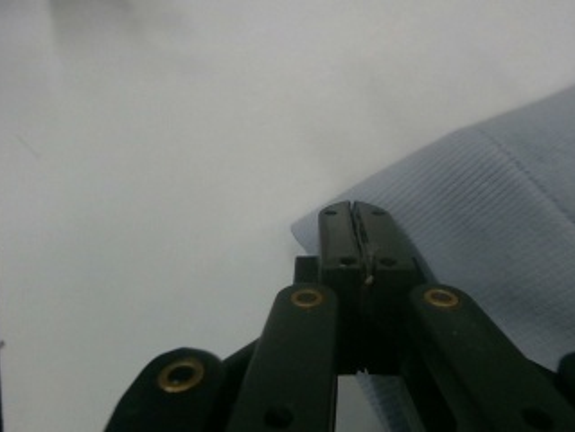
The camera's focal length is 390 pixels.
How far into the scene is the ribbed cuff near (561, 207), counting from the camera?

Roughly 0.089 m from the viewpoint.

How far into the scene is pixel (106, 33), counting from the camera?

Roughly 0.189 m from the viewpoint.

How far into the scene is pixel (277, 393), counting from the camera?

Roughly 0.051 m from the viewpoint.

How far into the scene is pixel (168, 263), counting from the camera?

Roughly 0.130 m from the viewpoint.

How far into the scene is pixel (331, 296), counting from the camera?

Roughly 0.072 m from the viewpoint.

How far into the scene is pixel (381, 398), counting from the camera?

Roughly 0.081 m from the viewpoint.

